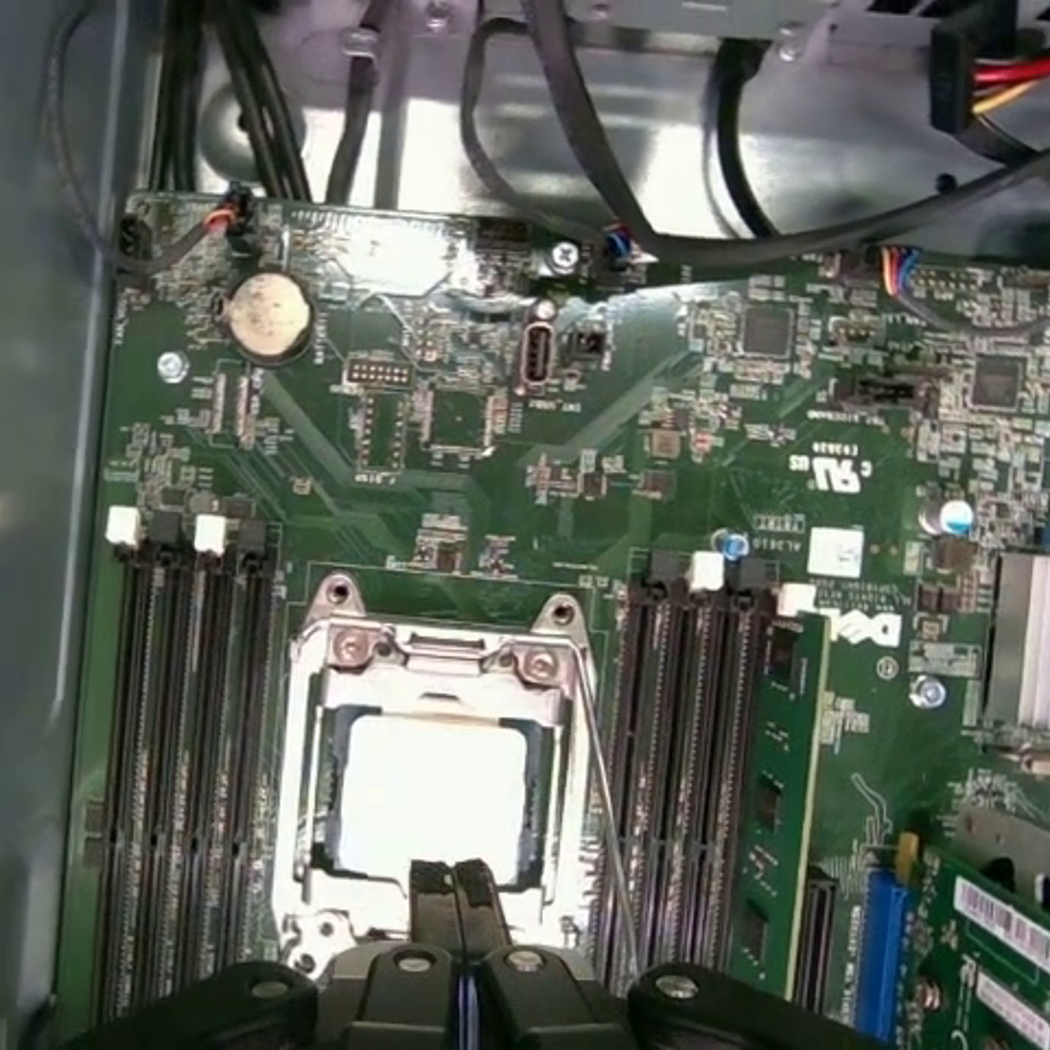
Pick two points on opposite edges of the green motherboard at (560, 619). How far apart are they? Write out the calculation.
Real size: about 22.6 cm
Edge pixels: (88, 619), (994, 619)
Size in pixels = 994 - 88 = 906 px
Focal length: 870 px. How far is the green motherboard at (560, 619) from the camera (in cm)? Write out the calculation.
Depth = focal length * real size / size in pixels = 870 * 22.6 / 906 = 21.7 cm
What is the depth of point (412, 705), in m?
0.209
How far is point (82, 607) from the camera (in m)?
0.214
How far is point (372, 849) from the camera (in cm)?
20.8
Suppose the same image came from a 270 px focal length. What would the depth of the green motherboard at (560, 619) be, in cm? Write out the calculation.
Depth = focal length * real size / size in pixels = 270 * 22.6 / 906 = 6.7 cm
